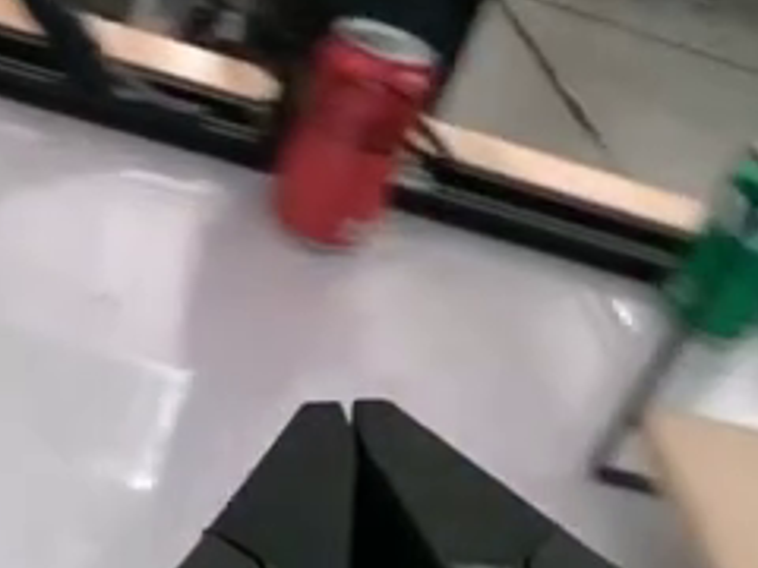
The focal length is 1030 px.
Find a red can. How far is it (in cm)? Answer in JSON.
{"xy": [374, 64], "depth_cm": 55.7}
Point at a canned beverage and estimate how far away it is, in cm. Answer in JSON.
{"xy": [727, 288], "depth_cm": 64.6}
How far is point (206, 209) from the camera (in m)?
0.614
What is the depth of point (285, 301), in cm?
55.5
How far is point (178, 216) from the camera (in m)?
0.595
